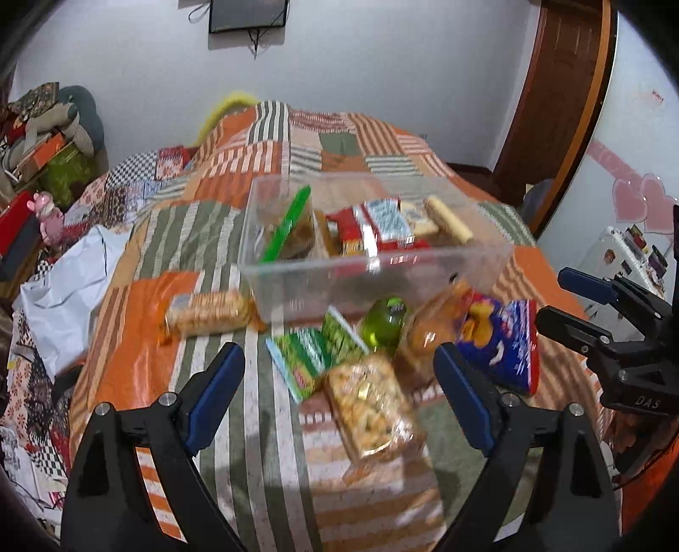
In the depth comparison of pixel 329,243 and pixel 271,104, the closer one is pixel 329,243.
From the viewpoint of this photo, pixel 282,184 is 28.4 centimetres away.
Pixel 506,302 has a depth from the camera of 26.3 centimetres.
Pixel 348,418 has a depth from the camera of 14.6 centimetres.
The camera sees pixel 146,270 at a depth of 26.3 centimetres.
Pixel 271,104 lies at a distance from pixel 282,184 of about 55.1 centimetres.
